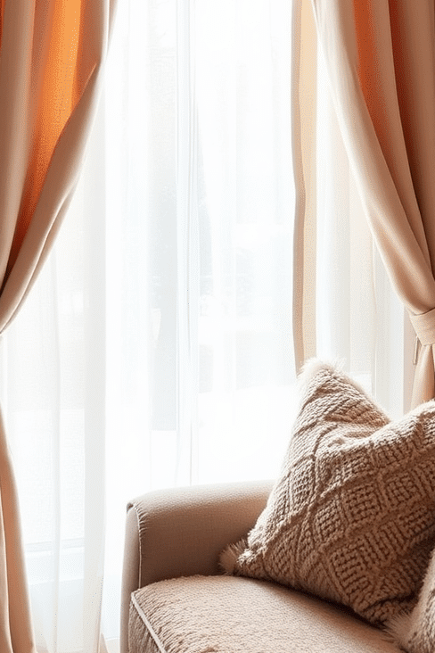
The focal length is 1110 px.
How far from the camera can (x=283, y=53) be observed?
289 centimetres

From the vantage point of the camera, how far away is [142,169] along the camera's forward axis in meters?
2.84

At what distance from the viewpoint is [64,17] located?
2.67m

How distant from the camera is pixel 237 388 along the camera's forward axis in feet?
9.74

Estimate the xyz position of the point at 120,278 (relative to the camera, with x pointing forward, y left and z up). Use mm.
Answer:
(2861, 248, 123)

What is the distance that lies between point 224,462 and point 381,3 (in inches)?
50.2

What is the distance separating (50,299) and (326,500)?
0.96m

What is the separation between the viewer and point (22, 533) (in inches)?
110

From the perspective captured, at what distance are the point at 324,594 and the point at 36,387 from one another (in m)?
0.97

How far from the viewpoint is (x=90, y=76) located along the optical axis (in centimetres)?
264

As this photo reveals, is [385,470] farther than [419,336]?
No

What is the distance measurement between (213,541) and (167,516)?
114 mm

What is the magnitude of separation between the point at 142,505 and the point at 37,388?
53 cm

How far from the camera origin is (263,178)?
293 centimetres

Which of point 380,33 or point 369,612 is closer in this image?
point 369,612

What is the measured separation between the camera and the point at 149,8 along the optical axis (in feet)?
9.15

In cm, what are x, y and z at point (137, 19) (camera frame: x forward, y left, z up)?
(279, 20, 78)

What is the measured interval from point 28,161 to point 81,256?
0.28m

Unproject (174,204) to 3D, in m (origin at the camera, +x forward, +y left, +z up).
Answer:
(2.88, 0.11, 0.32)

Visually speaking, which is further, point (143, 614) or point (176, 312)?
point (176, 312)

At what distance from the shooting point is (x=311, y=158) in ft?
9.53
